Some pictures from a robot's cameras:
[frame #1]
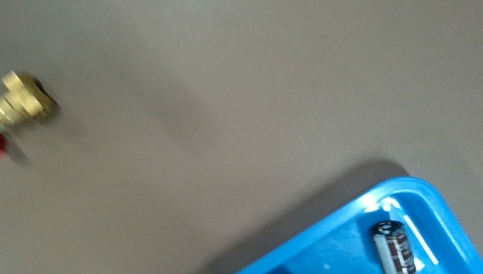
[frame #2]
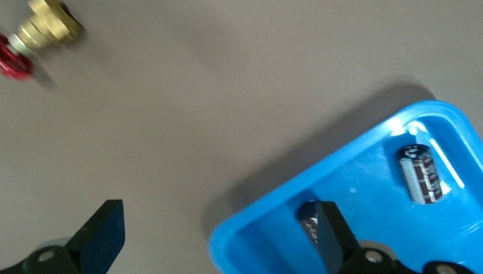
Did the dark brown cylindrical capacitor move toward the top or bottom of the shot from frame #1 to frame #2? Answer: Top
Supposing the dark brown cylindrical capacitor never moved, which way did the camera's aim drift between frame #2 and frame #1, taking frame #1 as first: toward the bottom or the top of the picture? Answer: The bottom
